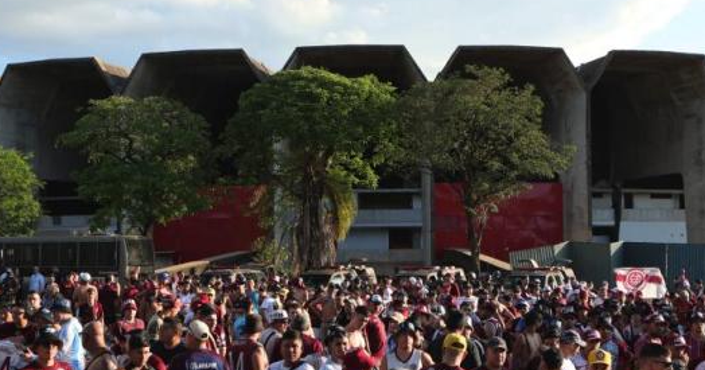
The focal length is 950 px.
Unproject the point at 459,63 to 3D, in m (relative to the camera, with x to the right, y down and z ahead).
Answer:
(5.59, -6.29, 49.59)

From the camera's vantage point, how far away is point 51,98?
190 ft

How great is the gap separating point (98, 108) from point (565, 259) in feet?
73.8

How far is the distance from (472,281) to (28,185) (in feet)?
96.8

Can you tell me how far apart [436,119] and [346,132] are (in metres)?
3.86

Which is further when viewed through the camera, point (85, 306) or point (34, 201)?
point (34, 201)

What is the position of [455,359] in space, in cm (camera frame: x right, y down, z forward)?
(75, 128, 682)

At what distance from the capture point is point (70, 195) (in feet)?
211

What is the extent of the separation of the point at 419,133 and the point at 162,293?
25014 mm

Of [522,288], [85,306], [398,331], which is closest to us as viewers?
[398,331]

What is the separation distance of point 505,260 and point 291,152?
16.9 metres

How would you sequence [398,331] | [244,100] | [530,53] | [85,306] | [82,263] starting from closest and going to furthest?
[398,331]
[85,306]
[82,263]
[244,100]
[530,53]

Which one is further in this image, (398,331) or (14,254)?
(14,254)

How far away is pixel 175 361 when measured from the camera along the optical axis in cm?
806

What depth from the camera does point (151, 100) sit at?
149ft

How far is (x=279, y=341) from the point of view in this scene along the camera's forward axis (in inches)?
375

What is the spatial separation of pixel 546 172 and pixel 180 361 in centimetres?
3497

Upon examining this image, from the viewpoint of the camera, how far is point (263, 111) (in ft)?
136

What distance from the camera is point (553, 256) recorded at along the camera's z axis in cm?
4445

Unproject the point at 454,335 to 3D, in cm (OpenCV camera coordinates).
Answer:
(75, 112, 695)

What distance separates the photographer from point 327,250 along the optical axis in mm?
41288

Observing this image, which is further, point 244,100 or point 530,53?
point 530,53

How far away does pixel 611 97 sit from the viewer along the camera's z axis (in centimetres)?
6236
